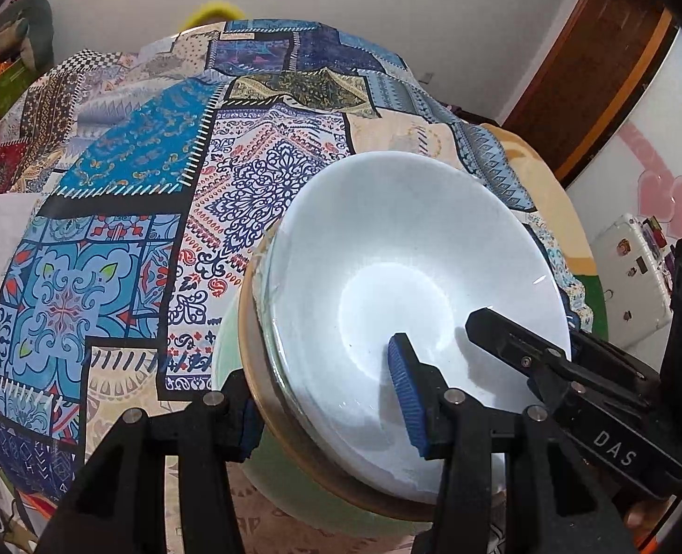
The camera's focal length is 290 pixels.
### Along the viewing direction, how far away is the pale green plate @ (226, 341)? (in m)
0.135 metres.

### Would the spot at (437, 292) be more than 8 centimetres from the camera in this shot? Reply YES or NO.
YES.

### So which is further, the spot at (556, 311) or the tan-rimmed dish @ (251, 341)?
The spot at (556, 311).

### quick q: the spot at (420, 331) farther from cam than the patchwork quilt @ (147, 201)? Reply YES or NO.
NO.

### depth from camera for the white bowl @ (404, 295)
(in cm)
14.5 centimetres.

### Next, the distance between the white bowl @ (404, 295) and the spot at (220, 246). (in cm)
14.2 centimetres.

